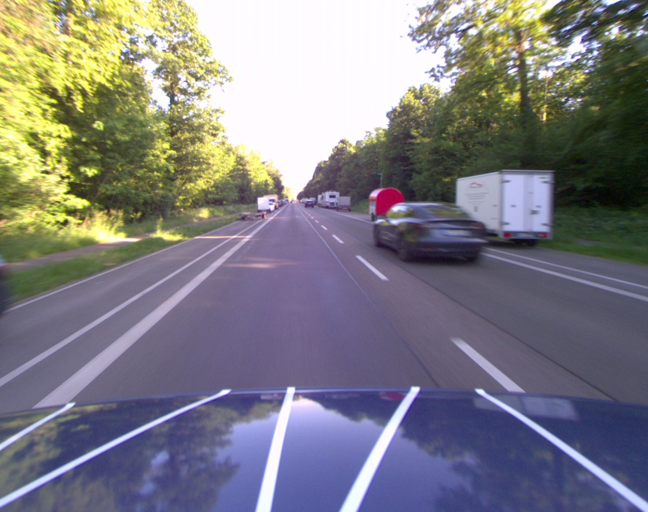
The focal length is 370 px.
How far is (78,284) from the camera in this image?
7.97 m

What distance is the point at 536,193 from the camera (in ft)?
38.0

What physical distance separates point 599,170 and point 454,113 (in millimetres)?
22544

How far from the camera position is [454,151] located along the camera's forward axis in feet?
121

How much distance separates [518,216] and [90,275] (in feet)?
40.1

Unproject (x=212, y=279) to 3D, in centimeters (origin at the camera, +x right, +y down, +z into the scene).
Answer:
(-248, 48, 794)

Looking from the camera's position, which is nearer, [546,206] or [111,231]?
[546,206]

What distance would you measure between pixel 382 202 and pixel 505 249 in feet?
66.5

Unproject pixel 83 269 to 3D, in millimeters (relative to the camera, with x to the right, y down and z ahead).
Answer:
(-6383, 351, 9250)

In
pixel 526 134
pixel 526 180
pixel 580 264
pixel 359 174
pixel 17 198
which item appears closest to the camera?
pixel 580 264

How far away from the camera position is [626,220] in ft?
53.1

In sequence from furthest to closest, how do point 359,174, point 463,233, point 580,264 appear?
point 359,174 → point 580,264 → point 463,233

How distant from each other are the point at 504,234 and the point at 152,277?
288 inches

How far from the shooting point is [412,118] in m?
50.1

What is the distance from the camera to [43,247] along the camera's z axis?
11.9m

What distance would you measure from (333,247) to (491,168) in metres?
14.0

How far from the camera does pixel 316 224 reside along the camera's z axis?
23902 millimetres

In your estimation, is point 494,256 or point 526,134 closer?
point 494,256

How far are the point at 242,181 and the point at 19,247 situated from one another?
50.2m

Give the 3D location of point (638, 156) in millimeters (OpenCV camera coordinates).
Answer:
(12341, -4064, 15392)

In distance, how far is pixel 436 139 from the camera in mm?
40004

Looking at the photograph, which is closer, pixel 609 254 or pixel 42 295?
pixel 42 295

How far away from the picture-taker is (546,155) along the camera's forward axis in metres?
18.4
